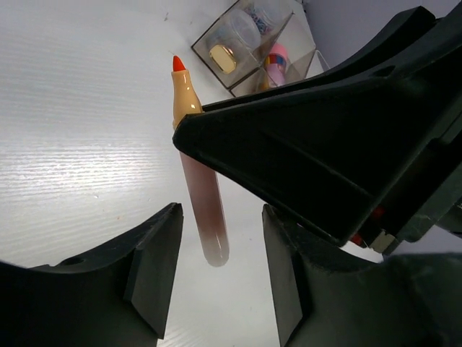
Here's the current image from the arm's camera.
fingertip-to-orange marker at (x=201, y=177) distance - 0.03 m
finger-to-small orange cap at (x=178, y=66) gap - 0.07 m
